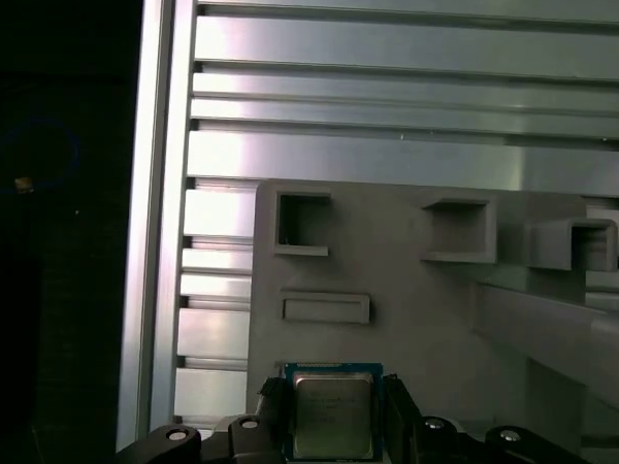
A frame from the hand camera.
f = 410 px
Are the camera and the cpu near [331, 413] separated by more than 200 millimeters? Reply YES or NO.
NO.
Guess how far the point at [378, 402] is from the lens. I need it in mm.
It's about 146 millimeters away.
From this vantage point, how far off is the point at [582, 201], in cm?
Estimated at 26.8 centimeters.
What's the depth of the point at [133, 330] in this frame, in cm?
It's roughly 27.1 centimeters from the lens.
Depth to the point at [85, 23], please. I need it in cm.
That's 114.1 centimeters.
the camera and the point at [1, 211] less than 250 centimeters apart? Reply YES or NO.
YES.
